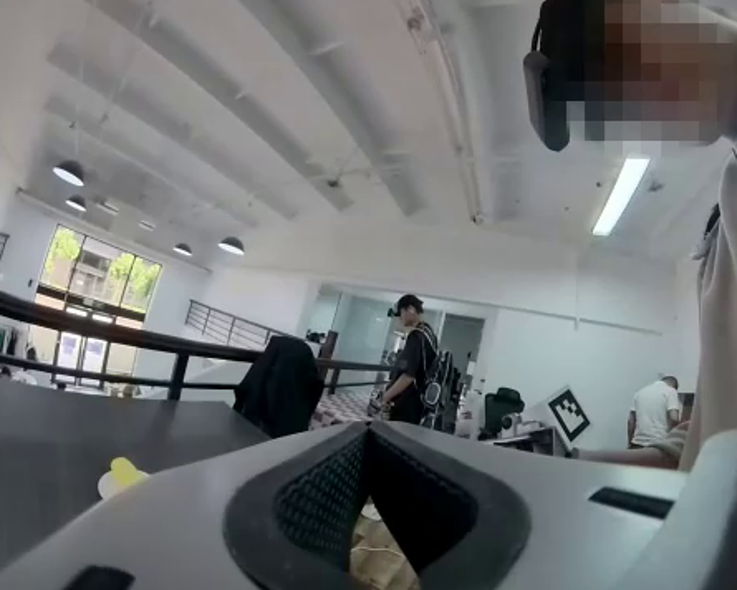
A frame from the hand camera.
camera distance the surface at column 542, row 280 minus the surface at column 565, row 166	3 ft.
camera distance the surface at column 457, row 211 minus the surface at column 534, row 211	3 ft.
camera distance the surface at column 310, row 289 minus the surface at column 550, row 219	7 ft.
